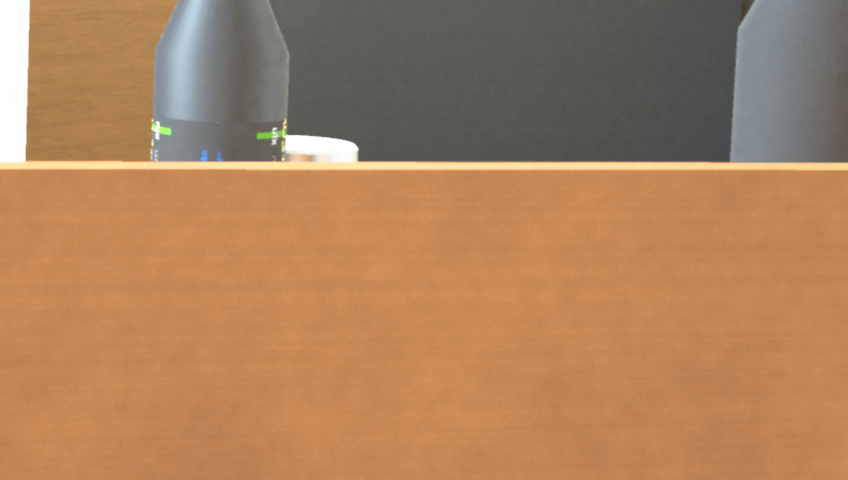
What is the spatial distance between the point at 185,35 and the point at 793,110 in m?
0.43

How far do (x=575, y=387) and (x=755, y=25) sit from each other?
388mm

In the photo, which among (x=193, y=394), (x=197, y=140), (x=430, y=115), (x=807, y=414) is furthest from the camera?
(x=430, y=115)

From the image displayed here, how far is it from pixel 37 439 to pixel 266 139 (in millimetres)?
706

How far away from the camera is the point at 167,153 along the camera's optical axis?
178.2cm

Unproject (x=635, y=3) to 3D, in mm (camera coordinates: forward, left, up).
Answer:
(3493, -232, 260)

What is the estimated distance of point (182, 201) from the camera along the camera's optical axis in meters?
1.09

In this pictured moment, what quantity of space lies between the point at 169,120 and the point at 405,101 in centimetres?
164.9

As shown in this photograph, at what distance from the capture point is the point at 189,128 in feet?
5.81

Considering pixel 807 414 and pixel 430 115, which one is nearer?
pixel 807 414

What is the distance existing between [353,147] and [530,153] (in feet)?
5.29

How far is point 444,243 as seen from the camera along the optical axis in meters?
1.13

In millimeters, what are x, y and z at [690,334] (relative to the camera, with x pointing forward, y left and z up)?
(1164, -98, -35)

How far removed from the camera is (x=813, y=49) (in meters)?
1.47

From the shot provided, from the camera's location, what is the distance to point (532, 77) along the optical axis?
346.6 centimetres

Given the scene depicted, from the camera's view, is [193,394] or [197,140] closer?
[193,394]

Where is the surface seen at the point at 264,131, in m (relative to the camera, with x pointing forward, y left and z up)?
(1.780, 0.089, 0.061)

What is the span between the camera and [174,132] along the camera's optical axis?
1.78m

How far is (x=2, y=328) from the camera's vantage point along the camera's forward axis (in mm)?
1079

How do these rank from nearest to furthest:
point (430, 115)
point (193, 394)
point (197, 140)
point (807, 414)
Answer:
point (193, 394) → point (807, 414) → point (197, 140) → point (430, 115)

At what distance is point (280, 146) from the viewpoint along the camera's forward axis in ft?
5.89

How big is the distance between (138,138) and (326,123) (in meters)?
2.73

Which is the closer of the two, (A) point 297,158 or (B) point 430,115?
(A) point 297,158
